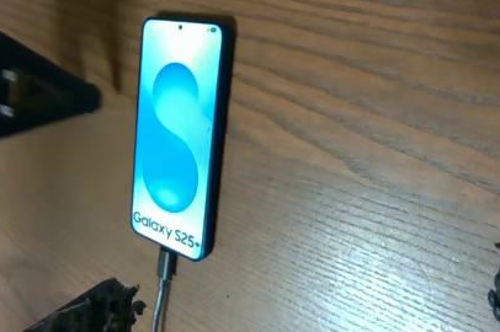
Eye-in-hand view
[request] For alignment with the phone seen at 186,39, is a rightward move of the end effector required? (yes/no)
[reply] No.
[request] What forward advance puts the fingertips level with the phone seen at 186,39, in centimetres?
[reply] 18.8
